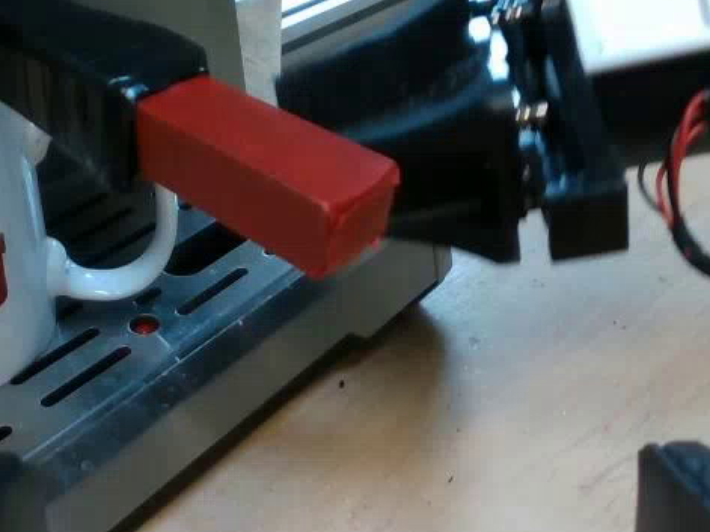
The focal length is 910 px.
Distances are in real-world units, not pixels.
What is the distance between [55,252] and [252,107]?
159mm

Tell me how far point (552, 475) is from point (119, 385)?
6.74 inches

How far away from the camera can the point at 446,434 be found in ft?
1.22

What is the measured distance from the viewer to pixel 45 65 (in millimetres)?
173

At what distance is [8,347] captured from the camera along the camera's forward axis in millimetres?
290

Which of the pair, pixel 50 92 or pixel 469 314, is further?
pixel 469 314

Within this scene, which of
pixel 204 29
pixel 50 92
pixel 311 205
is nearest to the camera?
pixel 311 205

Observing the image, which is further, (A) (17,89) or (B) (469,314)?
(B) (469,314)

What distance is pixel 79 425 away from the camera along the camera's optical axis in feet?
0.94

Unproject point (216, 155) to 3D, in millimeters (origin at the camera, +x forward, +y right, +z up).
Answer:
(158, -24, 19)

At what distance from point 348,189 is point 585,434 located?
0.849 ft

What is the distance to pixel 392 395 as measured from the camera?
1.269 ft

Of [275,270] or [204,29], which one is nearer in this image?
[275,270]

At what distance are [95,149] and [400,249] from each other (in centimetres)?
23.0

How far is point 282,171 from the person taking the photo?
15.4 cm

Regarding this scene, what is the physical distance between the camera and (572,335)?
0.43 metres

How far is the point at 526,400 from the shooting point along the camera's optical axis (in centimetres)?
39.1

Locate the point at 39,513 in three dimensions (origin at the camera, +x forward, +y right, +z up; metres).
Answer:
(0.117, -0.041, -0.032)

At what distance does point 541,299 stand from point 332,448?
14.5 centimetres

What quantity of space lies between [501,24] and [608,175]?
0.08m

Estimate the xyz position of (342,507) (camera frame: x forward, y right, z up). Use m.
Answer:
(0.337, -0.004, -0.090)

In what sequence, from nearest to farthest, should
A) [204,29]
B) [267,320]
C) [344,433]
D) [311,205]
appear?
[311,205]
[267,320]
[344,433]
[204,29]

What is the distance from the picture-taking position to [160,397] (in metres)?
0.30
